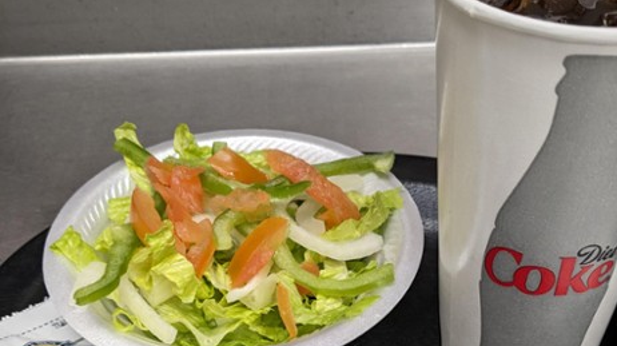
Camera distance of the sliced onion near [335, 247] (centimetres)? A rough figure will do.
54
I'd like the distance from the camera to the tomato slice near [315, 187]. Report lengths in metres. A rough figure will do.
0.54
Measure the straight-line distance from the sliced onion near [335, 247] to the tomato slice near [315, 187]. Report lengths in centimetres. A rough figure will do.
3
